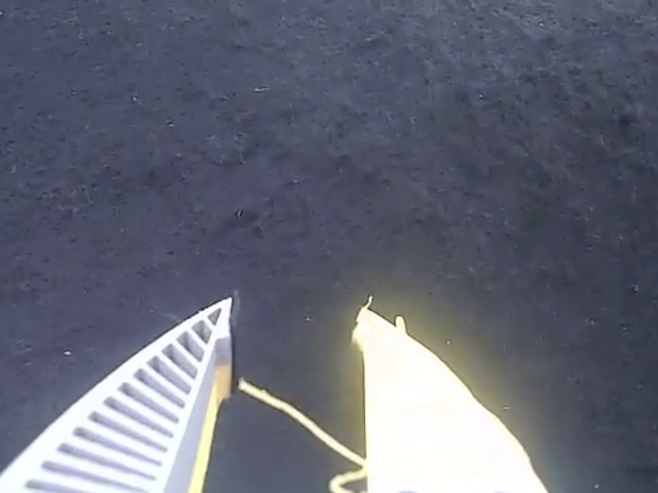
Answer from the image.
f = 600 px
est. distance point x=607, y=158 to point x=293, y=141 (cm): 12.3
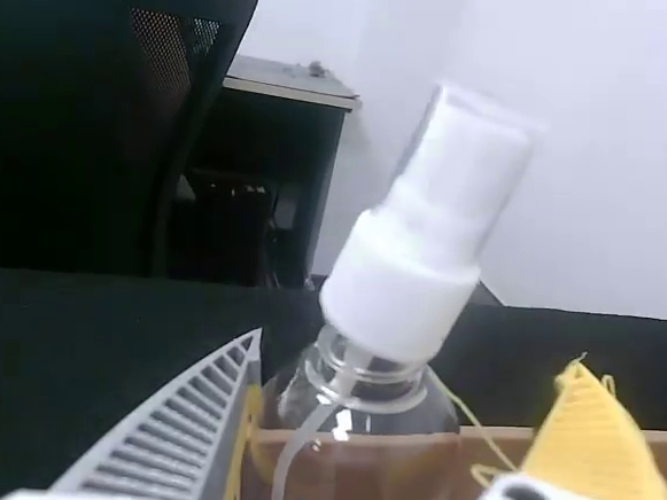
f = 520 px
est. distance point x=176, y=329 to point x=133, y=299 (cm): 3.3
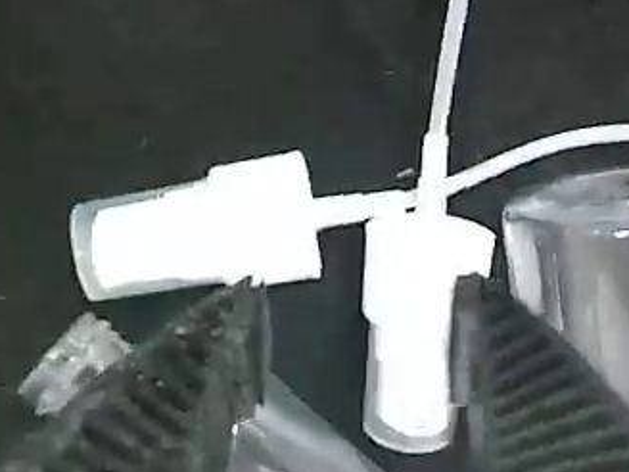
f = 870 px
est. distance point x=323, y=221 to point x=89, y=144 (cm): 4.6
